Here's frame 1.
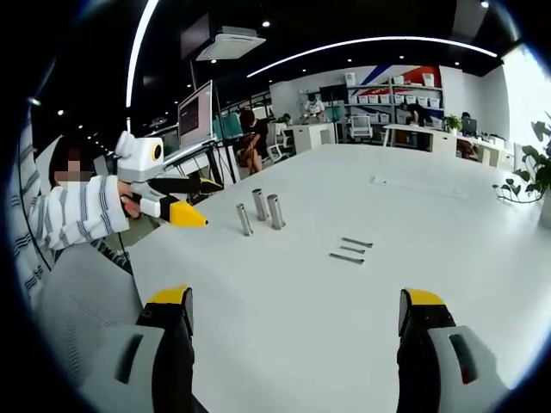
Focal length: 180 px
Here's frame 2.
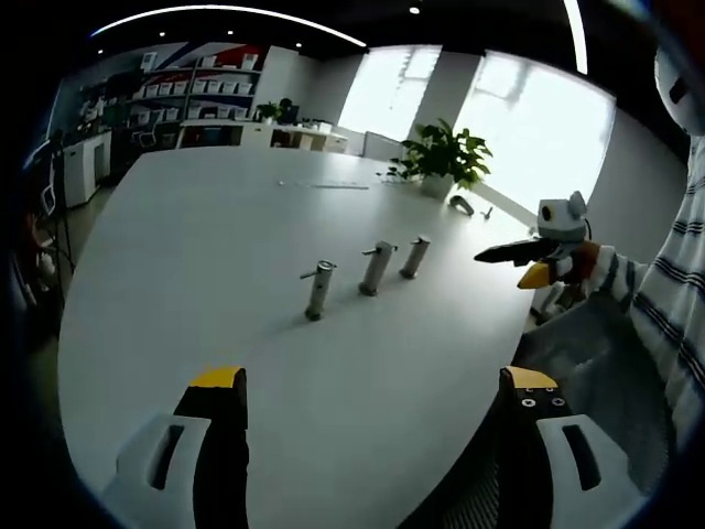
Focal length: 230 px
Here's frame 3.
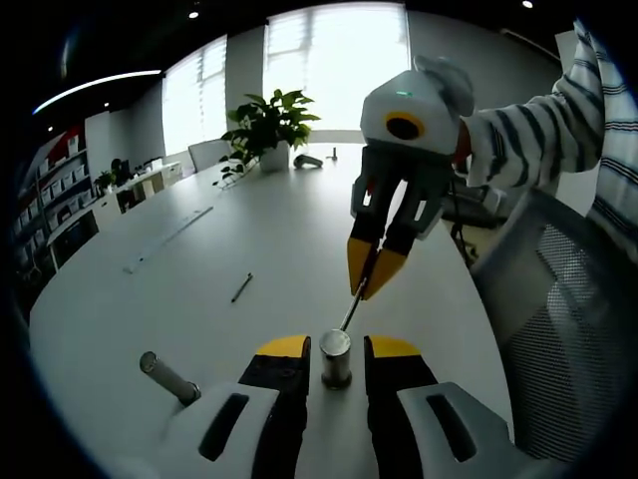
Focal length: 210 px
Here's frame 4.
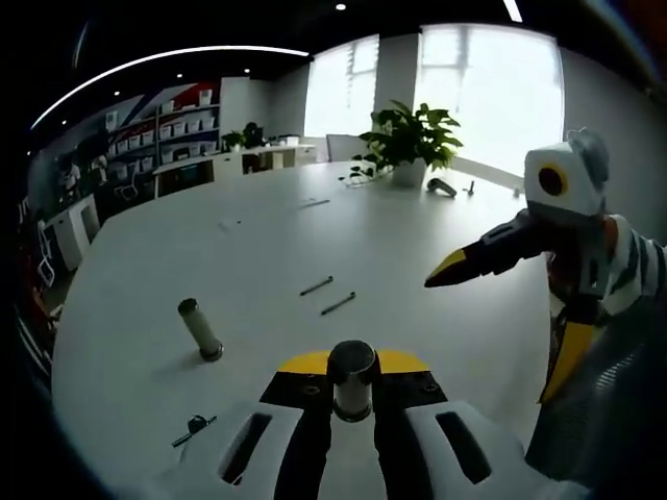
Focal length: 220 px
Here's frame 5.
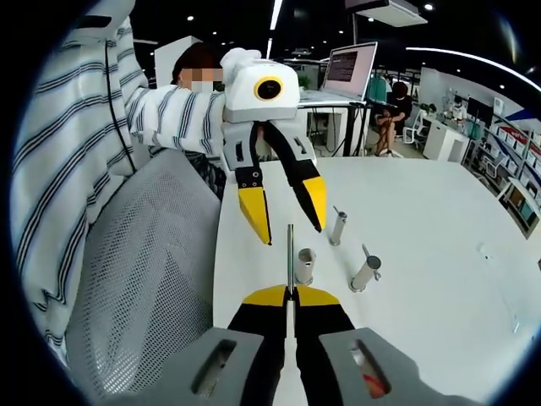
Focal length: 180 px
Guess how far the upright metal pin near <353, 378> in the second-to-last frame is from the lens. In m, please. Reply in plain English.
Looks like 0.090m.
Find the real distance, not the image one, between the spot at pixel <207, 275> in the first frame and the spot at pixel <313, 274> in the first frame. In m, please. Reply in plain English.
0.163m or so.
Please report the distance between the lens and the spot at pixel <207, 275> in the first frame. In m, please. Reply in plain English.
I'd estimate 0.255m.
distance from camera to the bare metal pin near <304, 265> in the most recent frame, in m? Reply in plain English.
It's 0.191m away.
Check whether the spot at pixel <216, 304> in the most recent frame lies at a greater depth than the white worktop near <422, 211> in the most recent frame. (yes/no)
no
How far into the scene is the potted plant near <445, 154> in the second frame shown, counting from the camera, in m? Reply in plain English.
About 0.873m from the camera.
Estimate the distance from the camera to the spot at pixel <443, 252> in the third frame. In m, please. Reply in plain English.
0.311m or so.
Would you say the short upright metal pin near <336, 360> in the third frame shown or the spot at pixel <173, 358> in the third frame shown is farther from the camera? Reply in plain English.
The spot at pixel <173, 358> in the third frame shown is deeper.
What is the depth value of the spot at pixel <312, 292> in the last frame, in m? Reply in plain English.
0.099m.
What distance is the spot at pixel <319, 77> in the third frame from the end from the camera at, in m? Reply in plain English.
Approximately 1.935m.
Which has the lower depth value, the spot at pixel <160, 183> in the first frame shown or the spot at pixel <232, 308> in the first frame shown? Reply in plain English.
It looks like the spot at pixel <232, 308> in the first frame shown is nearer.
